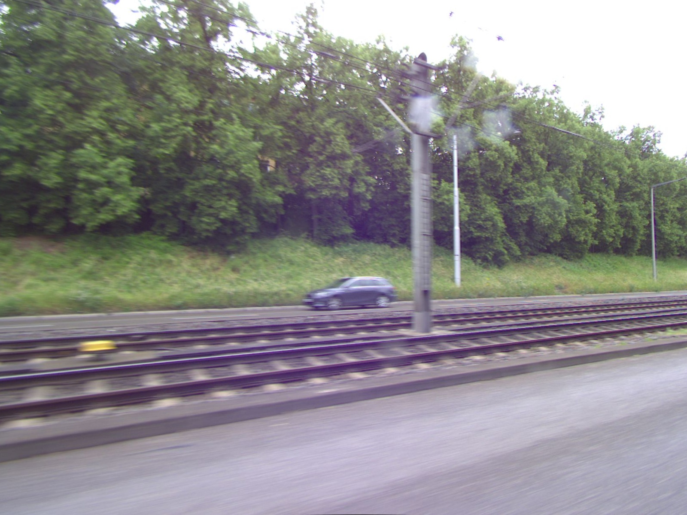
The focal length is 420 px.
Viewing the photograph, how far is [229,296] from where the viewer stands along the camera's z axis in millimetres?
19415

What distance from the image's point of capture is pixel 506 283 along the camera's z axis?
98.7 ft

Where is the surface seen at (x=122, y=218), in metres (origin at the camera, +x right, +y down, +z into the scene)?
(-9.87, -1.68, 19.33)

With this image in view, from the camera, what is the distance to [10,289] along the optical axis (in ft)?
54.3

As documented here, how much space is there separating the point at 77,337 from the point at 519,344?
30.0ft

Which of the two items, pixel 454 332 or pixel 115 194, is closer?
pixel 454 332

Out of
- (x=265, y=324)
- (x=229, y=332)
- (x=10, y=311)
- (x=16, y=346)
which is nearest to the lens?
(x=16, y=346)

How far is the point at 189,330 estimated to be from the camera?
10149 mm

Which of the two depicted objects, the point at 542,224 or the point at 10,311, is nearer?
the point at 10,311

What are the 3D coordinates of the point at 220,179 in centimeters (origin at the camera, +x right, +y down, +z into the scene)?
(-629, -385, 2192)

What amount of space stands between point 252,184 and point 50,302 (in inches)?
409

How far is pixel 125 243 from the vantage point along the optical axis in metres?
20.9

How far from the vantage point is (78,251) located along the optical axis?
757 inches

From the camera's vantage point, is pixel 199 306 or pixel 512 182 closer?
pixel 199 306

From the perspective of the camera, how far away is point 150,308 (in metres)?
17.4

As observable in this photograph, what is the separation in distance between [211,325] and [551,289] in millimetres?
29877

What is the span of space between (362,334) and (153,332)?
473 centimetres

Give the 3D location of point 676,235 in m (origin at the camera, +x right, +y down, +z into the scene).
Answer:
(43.40, -2.70, 53.37)

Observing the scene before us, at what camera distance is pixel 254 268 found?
74.4ft

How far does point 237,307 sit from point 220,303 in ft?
2.58

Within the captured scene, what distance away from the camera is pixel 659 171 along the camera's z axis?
52402 millimetres

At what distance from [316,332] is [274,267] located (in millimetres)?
13420

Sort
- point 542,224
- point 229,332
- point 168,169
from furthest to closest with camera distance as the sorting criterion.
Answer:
1. point 542,224
2. point 168,169
3. point 229,332
